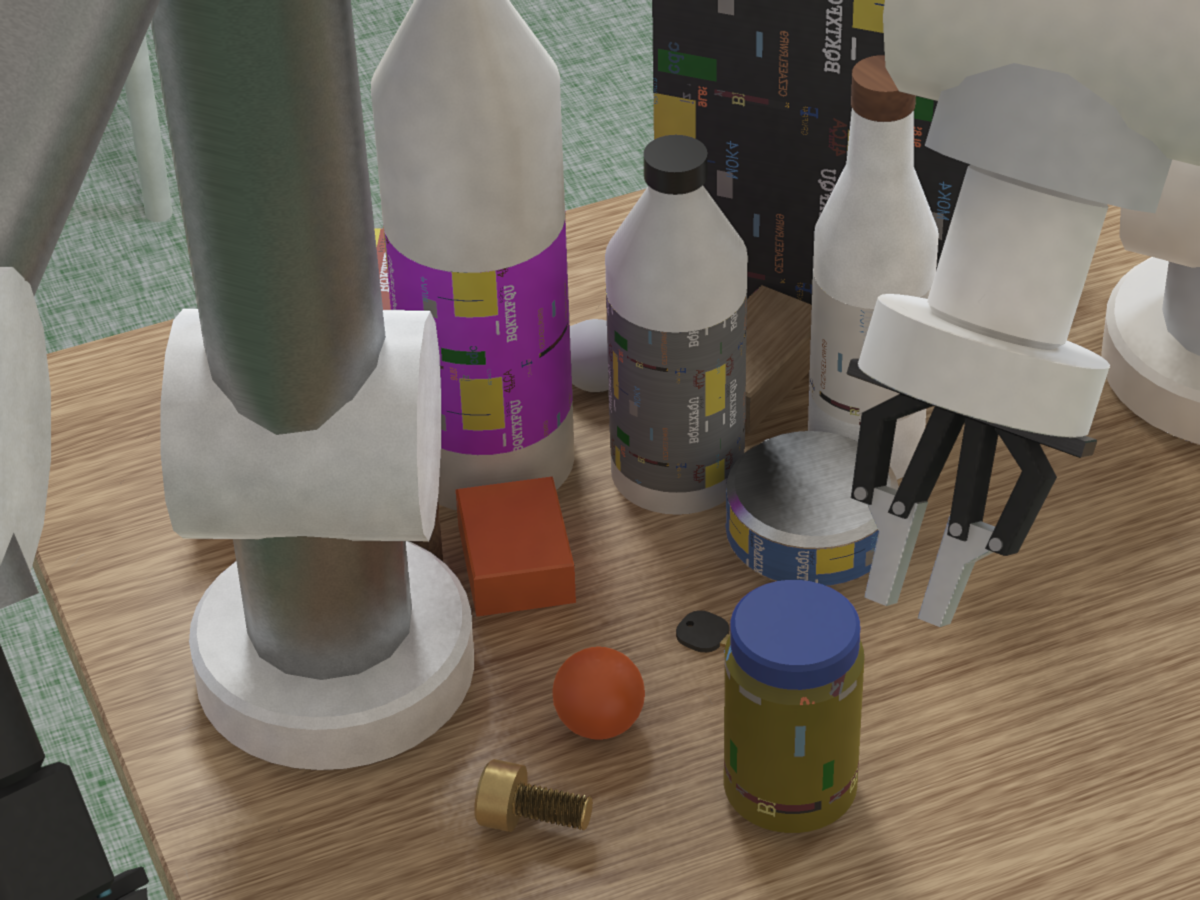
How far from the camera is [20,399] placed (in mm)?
890

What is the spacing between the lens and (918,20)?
92.8 cm

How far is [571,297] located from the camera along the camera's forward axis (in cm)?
157.2

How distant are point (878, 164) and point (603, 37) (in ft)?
6.13

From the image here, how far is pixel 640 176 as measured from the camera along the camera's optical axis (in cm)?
297.5

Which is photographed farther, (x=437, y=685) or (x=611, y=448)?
(x=611, y=448)

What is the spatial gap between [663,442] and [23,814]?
58.5 centimetres

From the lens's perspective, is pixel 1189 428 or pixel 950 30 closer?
pixel 950 30

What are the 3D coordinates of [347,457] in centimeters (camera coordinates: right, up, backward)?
(-10.7, -0.3, -120.8)

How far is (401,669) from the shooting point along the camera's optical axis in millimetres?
1313

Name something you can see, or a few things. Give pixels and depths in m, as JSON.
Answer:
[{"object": "can", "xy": [800, 510], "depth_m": 1.387}, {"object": "ball", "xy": [598, 693], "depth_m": 1.296}]

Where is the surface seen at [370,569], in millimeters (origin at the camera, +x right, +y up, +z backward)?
(-103, -54, -1277)

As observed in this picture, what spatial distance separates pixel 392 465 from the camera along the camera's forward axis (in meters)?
1.21

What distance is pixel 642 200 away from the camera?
1.35 metres

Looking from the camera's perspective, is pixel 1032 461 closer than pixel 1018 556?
Yes

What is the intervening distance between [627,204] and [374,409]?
18.11 inches

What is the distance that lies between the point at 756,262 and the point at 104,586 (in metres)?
0.39

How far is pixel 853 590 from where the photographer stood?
1.40m
